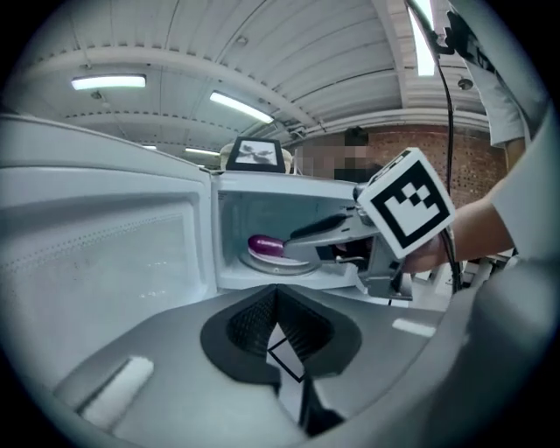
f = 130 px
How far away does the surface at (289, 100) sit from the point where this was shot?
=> approx. 188.3 cm
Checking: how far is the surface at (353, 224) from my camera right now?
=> approx. 13.8 cm
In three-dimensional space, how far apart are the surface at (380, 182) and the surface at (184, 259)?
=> approx. 23.5 cm
